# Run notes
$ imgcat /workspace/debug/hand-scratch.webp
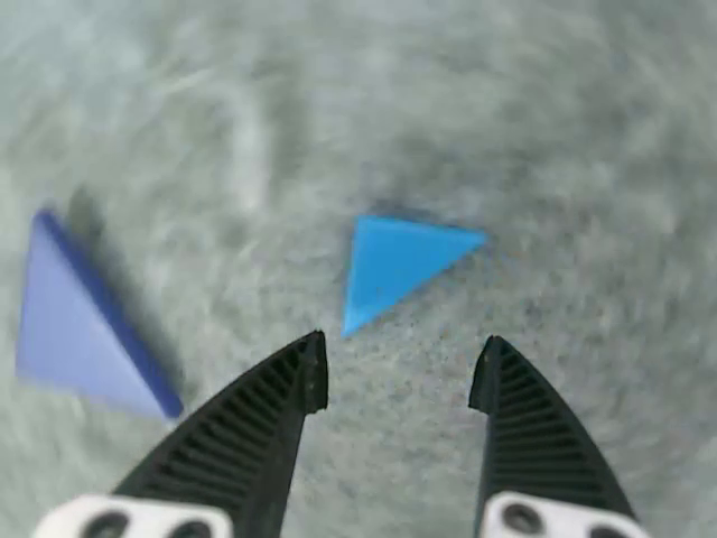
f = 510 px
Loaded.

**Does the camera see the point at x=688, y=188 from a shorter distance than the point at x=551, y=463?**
No.

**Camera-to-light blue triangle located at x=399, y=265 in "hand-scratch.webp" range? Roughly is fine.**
Approx. 15 centimetres.

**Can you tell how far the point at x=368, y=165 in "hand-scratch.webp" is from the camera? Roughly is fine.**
Approx. 15 centimetres.

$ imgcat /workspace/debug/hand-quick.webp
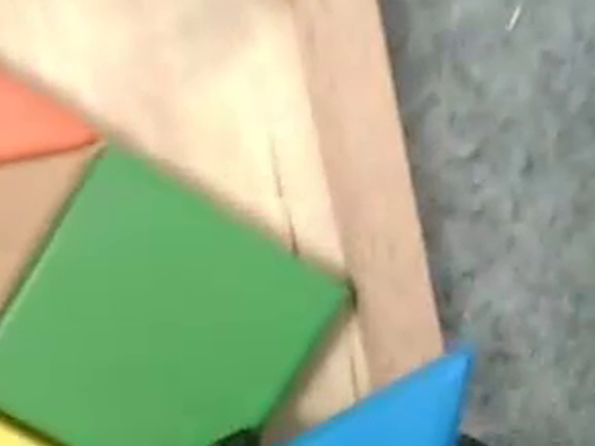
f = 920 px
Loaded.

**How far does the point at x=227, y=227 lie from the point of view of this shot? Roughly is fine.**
Approx. 14 centimetres.

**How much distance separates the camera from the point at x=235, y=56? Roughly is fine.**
Approx. 15 centimetres.

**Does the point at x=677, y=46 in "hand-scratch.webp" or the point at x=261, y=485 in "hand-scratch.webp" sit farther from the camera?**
The point at x=677, y=46 in "hand-scratch.webp".

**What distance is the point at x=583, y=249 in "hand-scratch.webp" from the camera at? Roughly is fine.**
Approx. 15 centimetres.

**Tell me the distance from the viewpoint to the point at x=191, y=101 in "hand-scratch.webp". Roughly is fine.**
Approx. 15 centimetres.

